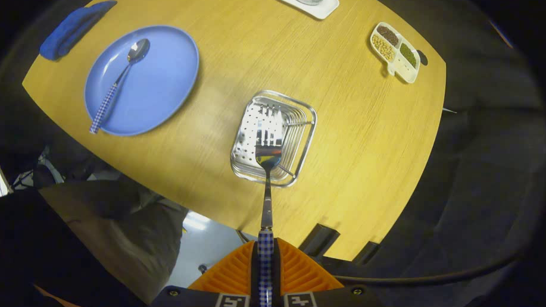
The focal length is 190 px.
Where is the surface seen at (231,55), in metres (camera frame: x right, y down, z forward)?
(-0.062, -0.178, 0.267)

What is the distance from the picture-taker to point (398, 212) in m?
0.385

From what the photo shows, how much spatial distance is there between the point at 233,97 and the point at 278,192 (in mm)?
186

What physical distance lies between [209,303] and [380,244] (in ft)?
1.550

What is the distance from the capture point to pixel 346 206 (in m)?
0.344

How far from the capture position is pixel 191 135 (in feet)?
0.897

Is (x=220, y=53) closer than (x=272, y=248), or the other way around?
(x=272, y=248)

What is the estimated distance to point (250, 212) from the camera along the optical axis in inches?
12.10

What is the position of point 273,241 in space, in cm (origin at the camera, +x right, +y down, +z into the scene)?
(0.1, 7.1, 12.4)

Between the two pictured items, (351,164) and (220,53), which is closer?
(220,53)

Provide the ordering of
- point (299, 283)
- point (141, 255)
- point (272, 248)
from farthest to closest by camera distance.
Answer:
point (141, 255), point (272, 248), point (299, 283)

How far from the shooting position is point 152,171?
265 millimetres

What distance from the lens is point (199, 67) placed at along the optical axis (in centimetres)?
26.0

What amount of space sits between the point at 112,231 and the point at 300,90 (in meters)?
0.424

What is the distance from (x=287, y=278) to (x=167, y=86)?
11.83 inches

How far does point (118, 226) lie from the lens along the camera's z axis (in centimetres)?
25.1

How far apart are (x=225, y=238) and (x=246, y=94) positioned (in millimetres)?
898

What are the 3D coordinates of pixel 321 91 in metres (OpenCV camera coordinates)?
(0.080, -0.119, 0.303)

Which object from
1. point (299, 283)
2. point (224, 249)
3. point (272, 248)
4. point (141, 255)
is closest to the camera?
point (299, 283)

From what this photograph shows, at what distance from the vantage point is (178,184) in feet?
0.908

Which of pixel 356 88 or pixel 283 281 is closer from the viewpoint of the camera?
pixel 283 281

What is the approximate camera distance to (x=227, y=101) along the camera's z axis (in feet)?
0.909

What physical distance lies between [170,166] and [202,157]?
5.5 cm
